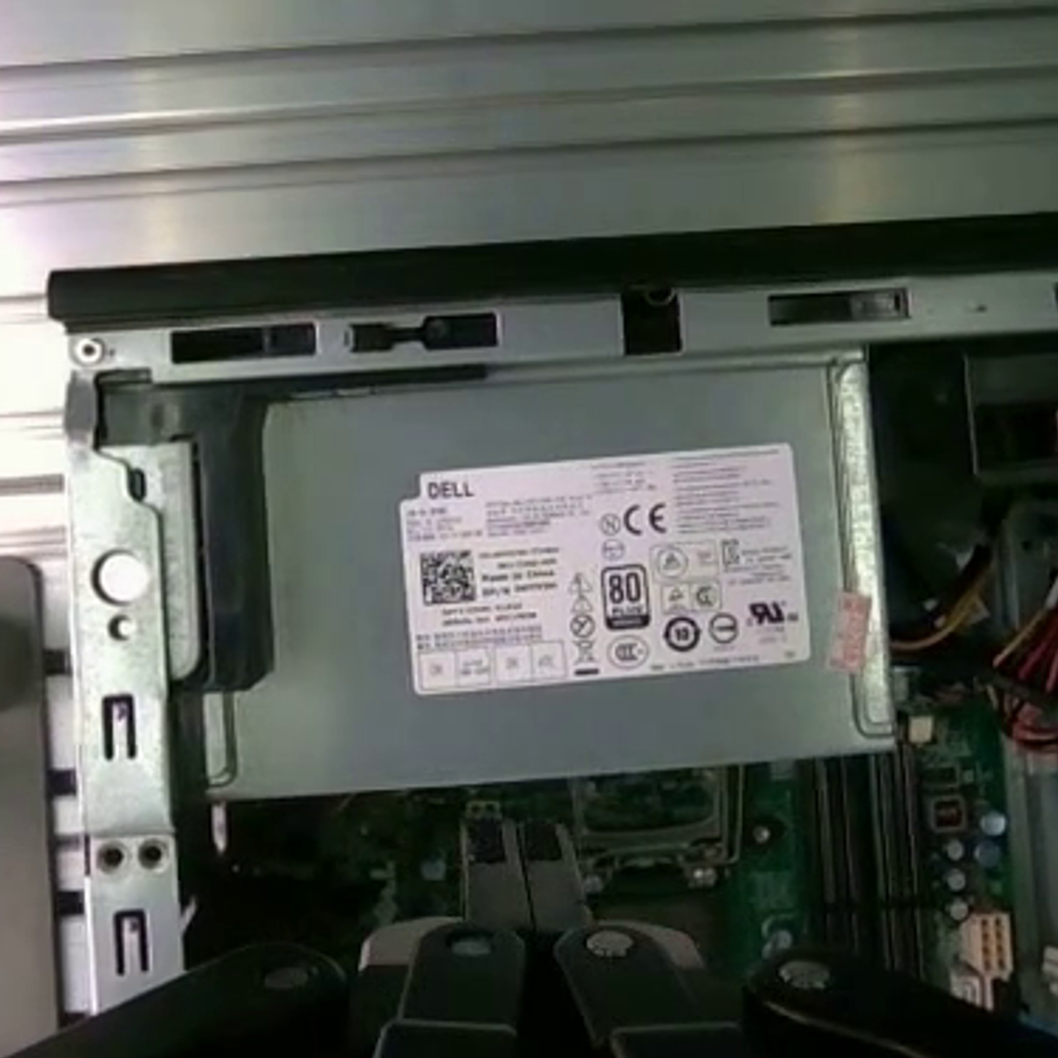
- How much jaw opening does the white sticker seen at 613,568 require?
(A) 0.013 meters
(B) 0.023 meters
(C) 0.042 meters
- (C)
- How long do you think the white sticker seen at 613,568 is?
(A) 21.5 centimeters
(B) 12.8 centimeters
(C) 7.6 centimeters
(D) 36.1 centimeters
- (C)
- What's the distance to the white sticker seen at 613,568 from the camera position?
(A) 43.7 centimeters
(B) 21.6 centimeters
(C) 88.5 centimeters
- (B)
